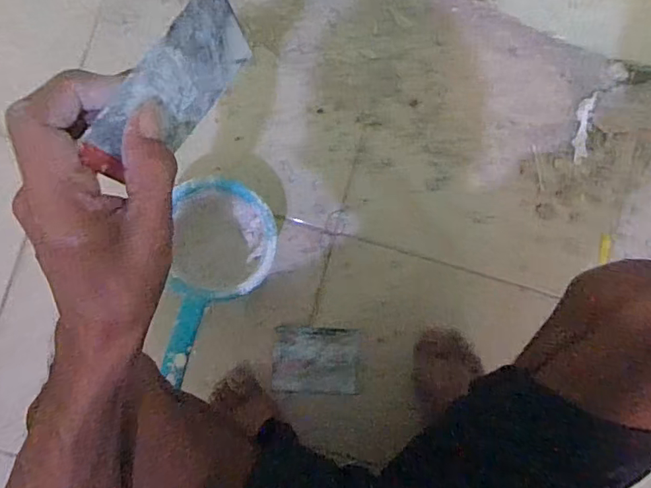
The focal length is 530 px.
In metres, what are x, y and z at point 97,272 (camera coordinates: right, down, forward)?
(-0.105, 0.013, 0.243)

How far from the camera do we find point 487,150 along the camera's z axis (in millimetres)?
789

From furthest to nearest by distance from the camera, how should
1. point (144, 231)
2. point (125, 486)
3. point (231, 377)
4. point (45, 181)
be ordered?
point (231, 377), point (125, 486), point (144, 231), point (45, 181)

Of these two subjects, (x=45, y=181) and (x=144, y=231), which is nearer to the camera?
(x=45, y=181)

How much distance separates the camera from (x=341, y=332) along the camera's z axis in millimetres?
753

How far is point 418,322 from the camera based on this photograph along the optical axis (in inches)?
29.18

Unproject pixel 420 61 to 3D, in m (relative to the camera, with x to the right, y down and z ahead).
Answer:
(0.139, -0.267, 0.769)

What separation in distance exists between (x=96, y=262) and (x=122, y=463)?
0.17 meters

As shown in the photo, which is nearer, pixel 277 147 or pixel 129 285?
pixel 129 285

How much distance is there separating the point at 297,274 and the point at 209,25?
0.53 metres

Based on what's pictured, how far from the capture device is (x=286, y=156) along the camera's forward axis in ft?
2.46

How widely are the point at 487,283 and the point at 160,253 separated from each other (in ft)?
1.82

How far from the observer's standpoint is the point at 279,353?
739 mm

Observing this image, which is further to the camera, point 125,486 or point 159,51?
point 125,486

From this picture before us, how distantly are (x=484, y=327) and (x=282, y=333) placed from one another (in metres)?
0.28

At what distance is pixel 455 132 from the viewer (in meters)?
0.79

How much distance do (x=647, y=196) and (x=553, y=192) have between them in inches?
5.48

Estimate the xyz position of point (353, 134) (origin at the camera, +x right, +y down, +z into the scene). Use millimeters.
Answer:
(41, -159, 768)

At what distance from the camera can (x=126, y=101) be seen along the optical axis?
9.21 inches

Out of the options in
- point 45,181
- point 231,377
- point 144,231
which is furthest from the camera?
point 231,377

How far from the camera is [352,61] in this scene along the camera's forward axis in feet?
2.50

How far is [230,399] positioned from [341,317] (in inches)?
7.44

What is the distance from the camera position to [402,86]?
76.7 cm
